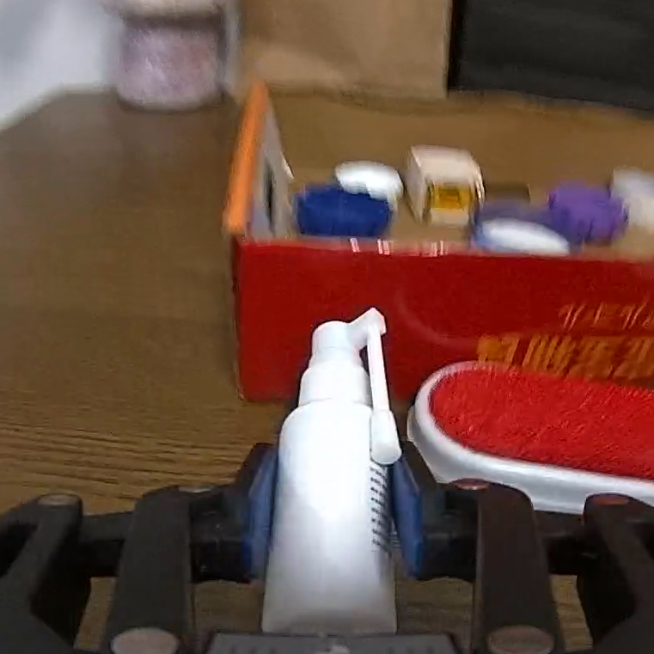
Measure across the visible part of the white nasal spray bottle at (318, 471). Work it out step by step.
Actual size ≈ 2.4 cm
Edges: (277, 470), (388, 473)
Size in pixels = √((388 − 277)² + (473 − 470)²) = 111 px
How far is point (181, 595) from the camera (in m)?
0.070
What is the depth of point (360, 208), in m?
0.356
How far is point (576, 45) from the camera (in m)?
0.538
